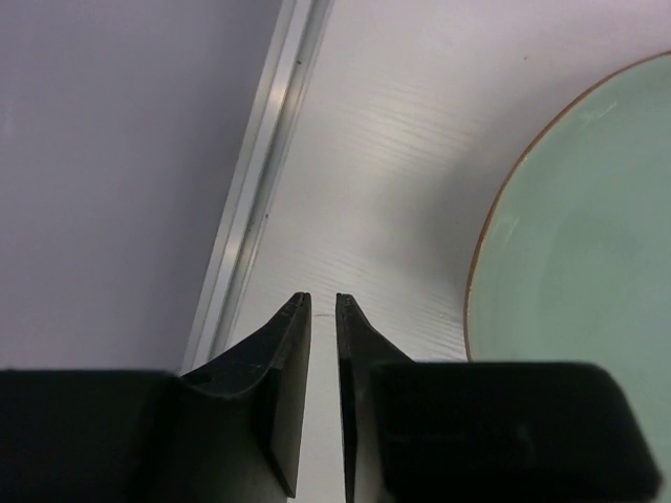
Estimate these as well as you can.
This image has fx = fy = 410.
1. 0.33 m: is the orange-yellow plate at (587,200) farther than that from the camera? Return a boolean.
I don't see any orange-yellow plate in this image.
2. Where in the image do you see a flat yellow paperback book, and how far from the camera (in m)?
This image doesn't seem to have a flat yellow paperback book in it.
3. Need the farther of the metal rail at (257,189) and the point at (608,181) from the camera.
the metal rail at (257,189)
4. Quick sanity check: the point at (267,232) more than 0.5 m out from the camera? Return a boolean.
false
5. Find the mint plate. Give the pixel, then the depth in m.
(587,231), 0.204 m
